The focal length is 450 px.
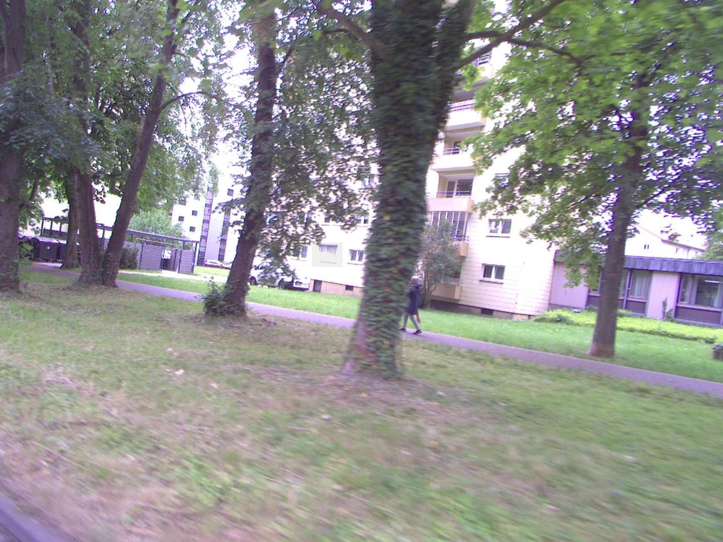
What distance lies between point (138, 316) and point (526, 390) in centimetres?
833

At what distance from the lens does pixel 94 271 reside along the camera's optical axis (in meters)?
14.0

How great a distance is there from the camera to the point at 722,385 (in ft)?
34.9

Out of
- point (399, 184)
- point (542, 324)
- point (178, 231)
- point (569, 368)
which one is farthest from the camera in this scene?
point (178, 231)

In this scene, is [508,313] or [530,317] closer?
[508,313]

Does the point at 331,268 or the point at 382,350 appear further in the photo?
the point at 331,268

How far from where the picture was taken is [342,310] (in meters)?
19.1

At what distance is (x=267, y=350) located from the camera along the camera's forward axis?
8105mm

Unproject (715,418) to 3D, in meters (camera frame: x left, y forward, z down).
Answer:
(-5.47, 7.17, 2.20)

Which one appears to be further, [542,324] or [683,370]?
[542,324]

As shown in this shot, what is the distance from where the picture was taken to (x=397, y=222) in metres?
5.55

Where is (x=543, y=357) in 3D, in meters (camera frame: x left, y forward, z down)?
(-4.80, 12.04, 2.20)

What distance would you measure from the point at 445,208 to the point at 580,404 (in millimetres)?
22154

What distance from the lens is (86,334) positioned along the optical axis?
22.7ft

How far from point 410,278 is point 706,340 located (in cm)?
2032

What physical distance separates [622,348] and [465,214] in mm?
13652

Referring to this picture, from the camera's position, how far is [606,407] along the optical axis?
7.01 m

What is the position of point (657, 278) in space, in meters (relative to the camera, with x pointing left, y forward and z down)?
(-16.46, 25.88, 0.40)

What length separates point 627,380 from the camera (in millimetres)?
9220

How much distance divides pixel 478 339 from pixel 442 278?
15.6 meters

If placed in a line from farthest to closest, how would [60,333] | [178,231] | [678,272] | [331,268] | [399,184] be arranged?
[178,231], [331,268], [678,272], [60,333], [399,184]

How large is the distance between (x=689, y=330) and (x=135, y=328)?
23779mm

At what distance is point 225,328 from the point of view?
401 inches
